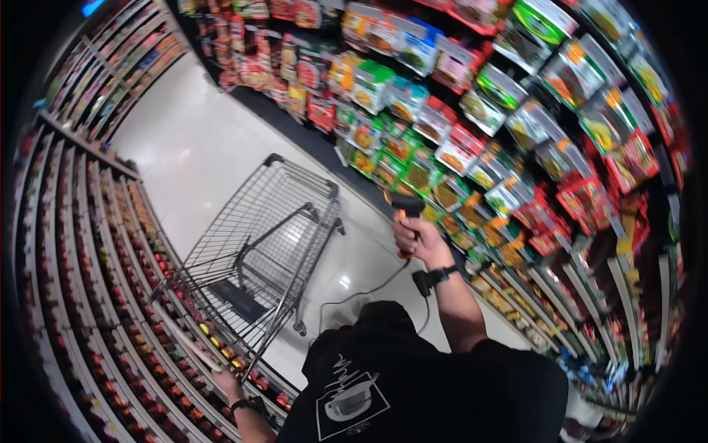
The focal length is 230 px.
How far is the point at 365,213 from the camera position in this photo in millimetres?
1695

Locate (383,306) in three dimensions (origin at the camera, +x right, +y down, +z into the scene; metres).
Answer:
(0.123, 0.338, 0.867)

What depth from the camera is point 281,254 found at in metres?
1.150

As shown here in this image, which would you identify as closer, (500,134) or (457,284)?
(457,284)

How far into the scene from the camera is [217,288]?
0.828m

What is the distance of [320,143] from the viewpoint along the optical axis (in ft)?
5.465

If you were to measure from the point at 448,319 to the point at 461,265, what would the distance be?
1.123 meters

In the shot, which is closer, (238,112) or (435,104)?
(435,104)

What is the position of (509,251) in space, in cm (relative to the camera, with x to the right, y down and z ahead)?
(73.8, 13.5, 88.2)

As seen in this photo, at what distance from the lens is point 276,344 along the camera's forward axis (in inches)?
56.63

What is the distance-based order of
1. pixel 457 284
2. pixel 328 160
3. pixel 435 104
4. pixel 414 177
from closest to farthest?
1. pixel 457 284
2. pixel 435 104
3. pixel 414 177
4. pixel 328 160

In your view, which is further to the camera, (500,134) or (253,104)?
(253,104)

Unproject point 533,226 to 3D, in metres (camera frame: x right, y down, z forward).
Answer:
(0.722, 0.017, 0.695)

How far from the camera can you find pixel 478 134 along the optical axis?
613 millimetres

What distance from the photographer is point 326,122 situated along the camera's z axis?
1.148 m

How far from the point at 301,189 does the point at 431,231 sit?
893mm

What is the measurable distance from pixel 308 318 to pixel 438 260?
4.201 ft

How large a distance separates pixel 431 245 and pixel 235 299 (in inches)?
32.25

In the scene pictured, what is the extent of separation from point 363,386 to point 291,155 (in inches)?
66.36

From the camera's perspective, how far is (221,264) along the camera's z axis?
1001 millimetres

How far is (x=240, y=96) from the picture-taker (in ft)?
5.790

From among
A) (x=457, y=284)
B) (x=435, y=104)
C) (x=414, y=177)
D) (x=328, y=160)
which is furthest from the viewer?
(x=328, y=160)

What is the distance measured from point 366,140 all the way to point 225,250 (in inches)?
34.18
